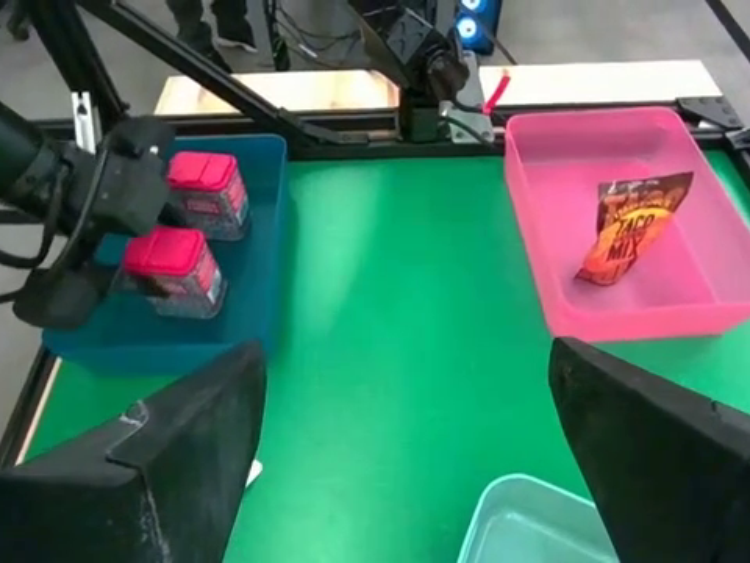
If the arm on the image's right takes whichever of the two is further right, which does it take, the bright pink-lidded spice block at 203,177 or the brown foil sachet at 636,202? The brown foil sachet
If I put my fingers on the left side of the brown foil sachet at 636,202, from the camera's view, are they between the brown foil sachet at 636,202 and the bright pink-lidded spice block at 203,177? Yes
